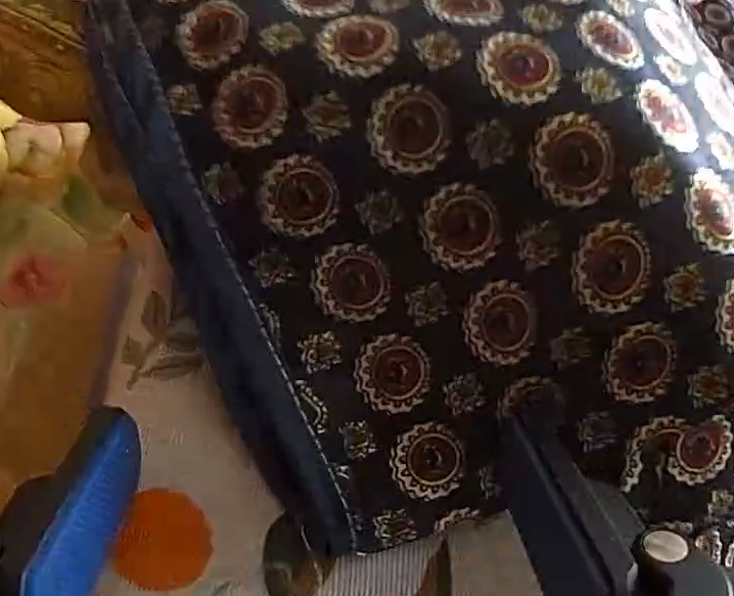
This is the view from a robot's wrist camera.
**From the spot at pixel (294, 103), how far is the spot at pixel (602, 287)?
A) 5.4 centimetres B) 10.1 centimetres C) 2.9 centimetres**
A) 5.4 centimetres

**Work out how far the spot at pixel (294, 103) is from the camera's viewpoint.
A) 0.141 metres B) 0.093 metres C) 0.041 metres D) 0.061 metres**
B) 0.093 metres

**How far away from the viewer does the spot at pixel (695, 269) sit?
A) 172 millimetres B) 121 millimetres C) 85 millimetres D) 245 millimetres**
C) 85 millimetres

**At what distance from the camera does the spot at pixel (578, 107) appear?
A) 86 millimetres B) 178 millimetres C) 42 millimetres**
A) 86 millimetres

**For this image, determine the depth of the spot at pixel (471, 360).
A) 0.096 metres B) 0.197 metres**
A) 0.096 metres

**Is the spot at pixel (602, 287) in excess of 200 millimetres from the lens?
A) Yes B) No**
B) No

